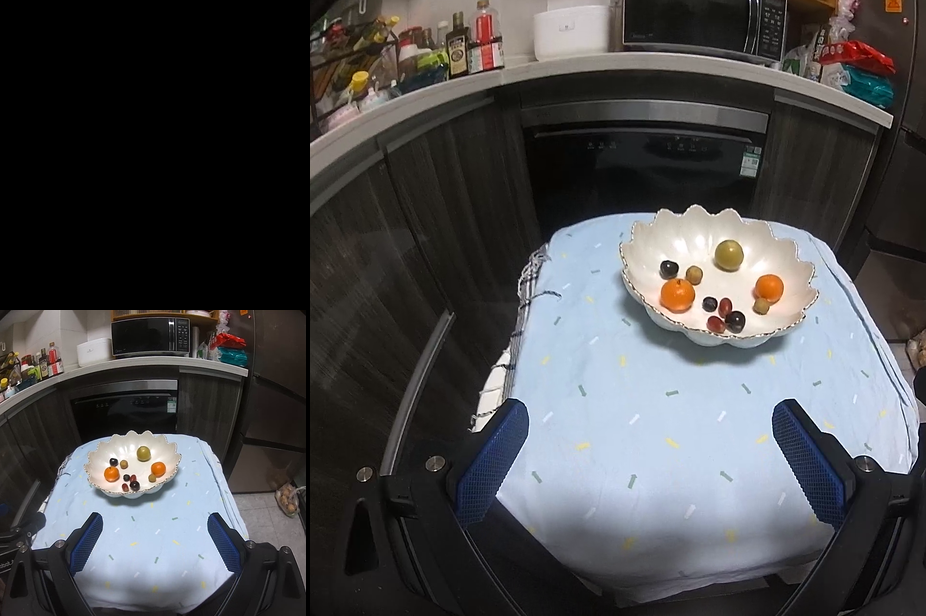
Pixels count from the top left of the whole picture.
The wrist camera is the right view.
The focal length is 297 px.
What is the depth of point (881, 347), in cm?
36.6
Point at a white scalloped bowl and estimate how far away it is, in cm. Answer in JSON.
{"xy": [698, 240], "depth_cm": 48.8}
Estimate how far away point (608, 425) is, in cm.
29.8
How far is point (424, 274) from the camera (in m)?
0.382
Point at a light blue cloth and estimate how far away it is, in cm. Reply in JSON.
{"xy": [654, 423], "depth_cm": 30.2}
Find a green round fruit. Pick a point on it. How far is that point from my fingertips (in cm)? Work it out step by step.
Where the fingertips would meet: at (649, 393), depth ≈ 13.1 cm
Green round fruit: at (729, 254), depth ≈ 44.2 cm
Forward = object depth - fingertip depth = 44.2 - 13.1 = 31.1 cm
Right of the fingertips ≈ 12.4 cm
Down from the fingertips ≈ -13.1 cm
Total distance = √(forward² + right² + down²) = √(31.1² + 12.4² + (-13.1)²) = 36.0 cm
